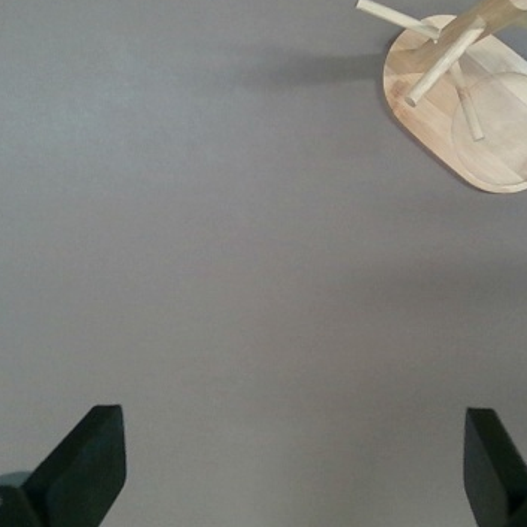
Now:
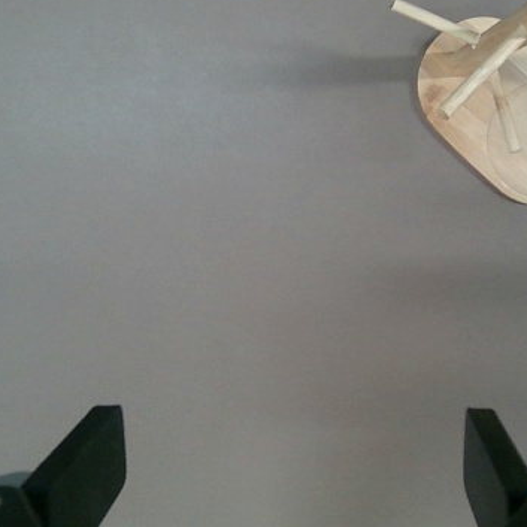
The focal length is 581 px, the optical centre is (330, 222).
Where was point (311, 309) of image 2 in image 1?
[289, 304]
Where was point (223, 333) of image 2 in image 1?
[203, 332]
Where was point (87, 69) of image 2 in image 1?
[57, 76]
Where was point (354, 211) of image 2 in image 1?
[327, 206]
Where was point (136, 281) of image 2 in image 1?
[114, 284]
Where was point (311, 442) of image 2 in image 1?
[295, 435]
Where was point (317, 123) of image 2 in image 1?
[287, 121]
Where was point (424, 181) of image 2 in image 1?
[394, 174]
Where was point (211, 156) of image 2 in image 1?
[184, 157]
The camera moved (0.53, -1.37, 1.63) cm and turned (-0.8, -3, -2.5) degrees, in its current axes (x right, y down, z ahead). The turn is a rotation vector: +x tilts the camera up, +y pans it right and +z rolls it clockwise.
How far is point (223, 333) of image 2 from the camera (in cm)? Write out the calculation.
In image 1: (203, 332)
Lens distortion: small
Without the rotation = (203, 332) rotated by (0.8, 3, 2.5) degrees = (230, 318)
Parallax in y = 318 - 333 = -15 px
Pixels from centre = 318 - 222 = 96 px
Depth = (focal length * move down - pixels from centre * move ahead) / parallax = (581 * (-1.37) - 96 * 1.63) / (-15) = (-795.97 - 156.48) / (-15) = -952.45 / (-15) = 63.5 cm
